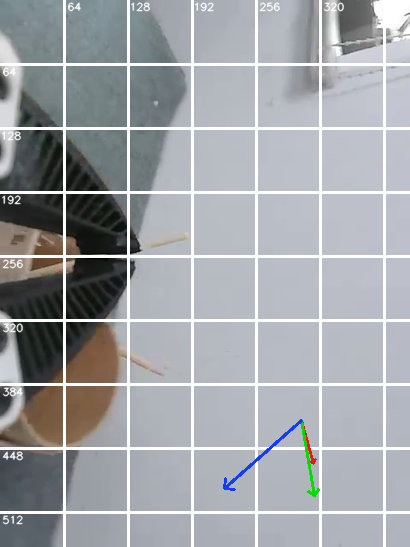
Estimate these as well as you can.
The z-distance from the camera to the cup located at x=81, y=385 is 24.8cm.
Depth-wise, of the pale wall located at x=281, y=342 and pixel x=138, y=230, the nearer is the pale wall located at x=281, y=342.
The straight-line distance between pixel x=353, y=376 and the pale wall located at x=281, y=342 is 7.4cm.
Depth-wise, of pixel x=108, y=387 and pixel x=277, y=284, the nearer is pixel x=108, y=387.
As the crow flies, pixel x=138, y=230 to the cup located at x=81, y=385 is 32.3cm.
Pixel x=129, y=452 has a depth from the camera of 41.7cm.
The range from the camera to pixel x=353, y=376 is 34.0cm.
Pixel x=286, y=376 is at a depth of 36.8cm.
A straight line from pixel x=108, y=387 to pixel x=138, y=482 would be 21.0cm long.
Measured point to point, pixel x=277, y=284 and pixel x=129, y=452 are 24.0cm apart.
